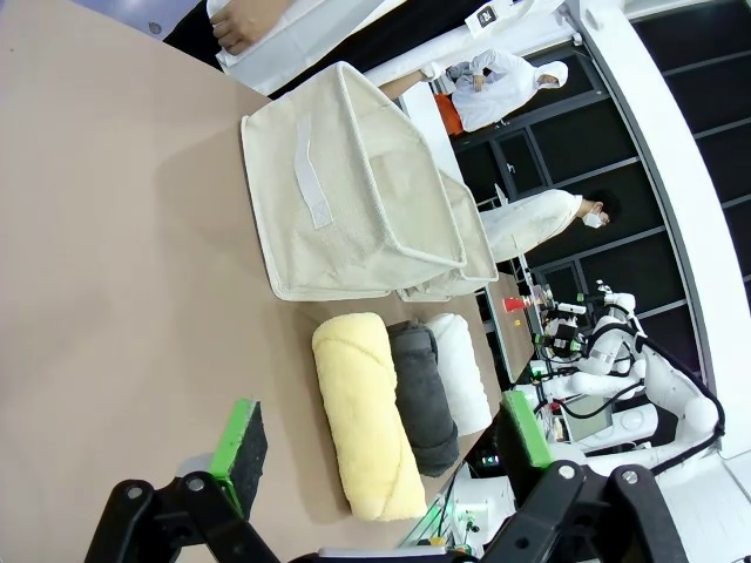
- Test: the yellow towel @ (379, 474) width greater than 0.03 m? True or false?
- true
- Of the yellow towel @ (379, 474) and the dark grey towel @ (420, 395), which one is farther from the camera?
- the dark grey towel
